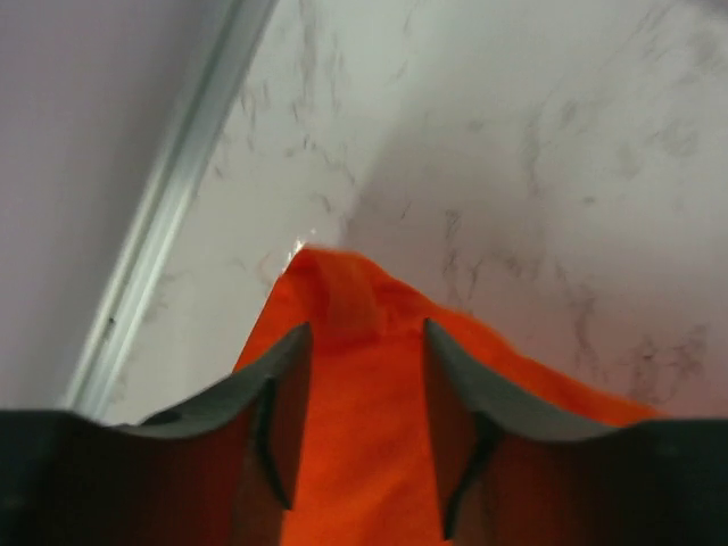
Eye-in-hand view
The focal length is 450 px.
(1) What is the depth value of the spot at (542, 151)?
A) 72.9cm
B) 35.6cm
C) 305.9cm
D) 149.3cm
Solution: B)
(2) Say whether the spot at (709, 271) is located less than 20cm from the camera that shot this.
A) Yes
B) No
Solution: B)
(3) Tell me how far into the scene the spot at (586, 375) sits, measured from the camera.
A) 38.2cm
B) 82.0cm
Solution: A)
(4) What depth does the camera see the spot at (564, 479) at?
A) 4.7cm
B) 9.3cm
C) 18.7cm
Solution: A)
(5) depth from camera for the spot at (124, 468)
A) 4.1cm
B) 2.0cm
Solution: A)
